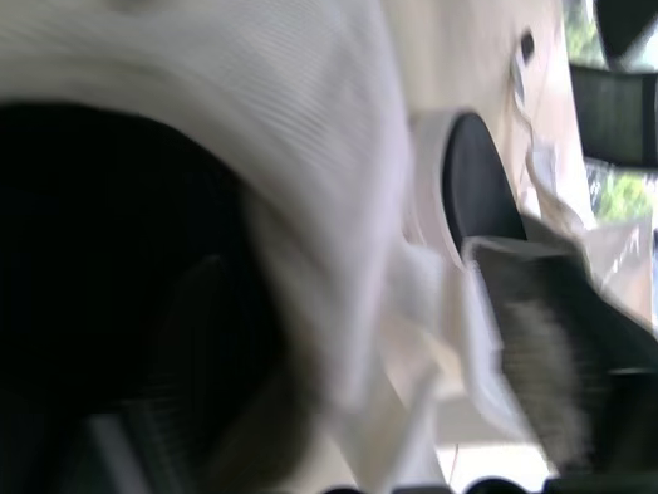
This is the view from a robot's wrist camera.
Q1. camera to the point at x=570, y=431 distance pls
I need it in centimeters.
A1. It's about 8.2 centimeters away.

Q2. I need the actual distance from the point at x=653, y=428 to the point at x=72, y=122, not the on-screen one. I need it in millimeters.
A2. My estimate is 115 millimeters.

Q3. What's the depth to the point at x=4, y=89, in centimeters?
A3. 8.8 centimeters.

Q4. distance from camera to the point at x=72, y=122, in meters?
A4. The camera is 0.099 meters from the point at x=72, y=122.

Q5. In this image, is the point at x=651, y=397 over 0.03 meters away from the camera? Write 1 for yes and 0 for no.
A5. 1

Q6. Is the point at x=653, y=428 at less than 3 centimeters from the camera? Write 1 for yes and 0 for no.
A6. 0

